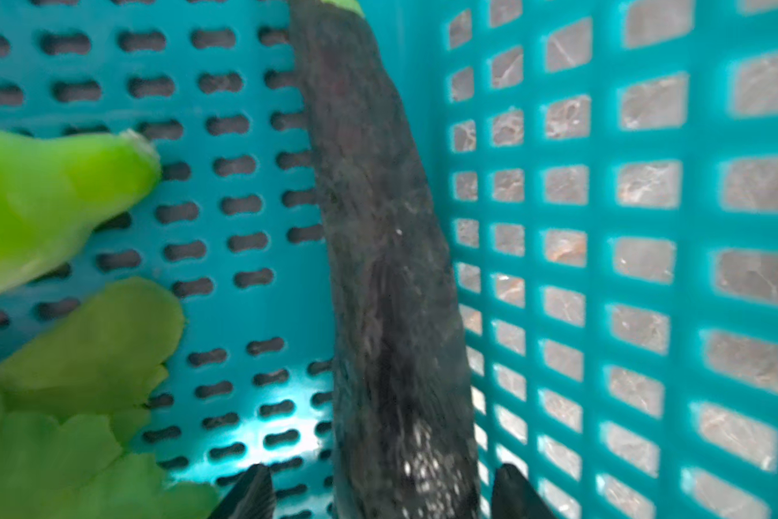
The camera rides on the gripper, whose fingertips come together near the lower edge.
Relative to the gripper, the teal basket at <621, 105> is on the right.
